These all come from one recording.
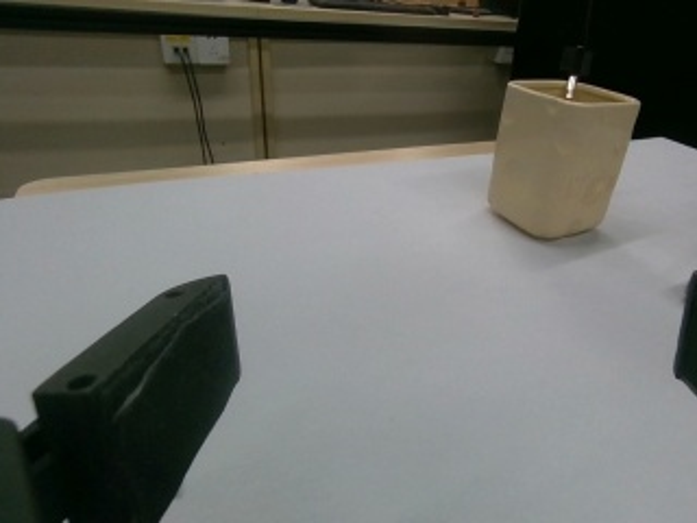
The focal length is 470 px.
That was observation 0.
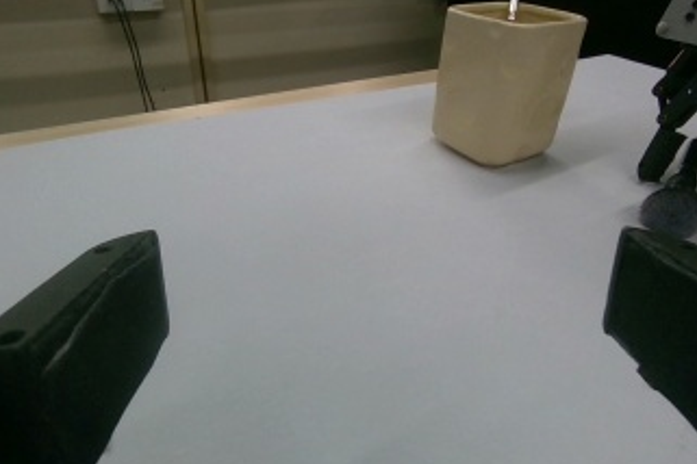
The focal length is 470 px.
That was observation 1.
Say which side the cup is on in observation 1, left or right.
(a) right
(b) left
a
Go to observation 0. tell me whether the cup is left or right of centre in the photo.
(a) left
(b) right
b
